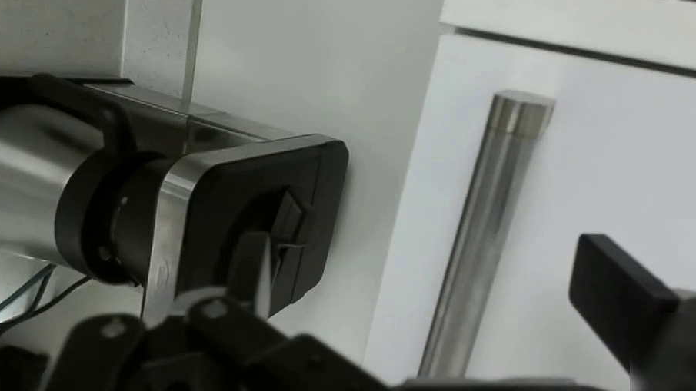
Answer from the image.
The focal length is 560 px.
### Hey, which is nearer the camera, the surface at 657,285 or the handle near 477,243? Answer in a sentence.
In this photo, of the surface at 657,285 and the handle near 477,243, the one closer to the camera is the surface at 657,285.

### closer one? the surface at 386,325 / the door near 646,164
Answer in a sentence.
The nearer to the camera, of the surface at 386,325 and the door near 646,164, is the door near 646,164.

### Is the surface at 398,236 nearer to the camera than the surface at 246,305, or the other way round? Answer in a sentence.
In this photo, of the surface at 246,305 and the surface at 398,236, the one closer to the camera is the surface at 246,305.

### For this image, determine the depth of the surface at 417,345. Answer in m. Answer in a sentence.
Looking through the camera, the surface at 417,345 is about 0.233 m away.

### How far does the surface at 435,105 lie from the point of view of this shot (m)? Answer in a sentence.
The surface at 435,105 has a depth from the camera of 0.216 m.

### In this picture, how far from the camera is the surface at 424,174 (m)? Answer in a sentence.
The distance from the camera to the surface at 424,174 is 0.223 m.

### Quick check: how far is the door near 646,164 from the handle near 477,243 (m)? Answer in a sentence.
The segment joining the door near 646,164 and the handle near 477,243 has a length of 0.060 m.

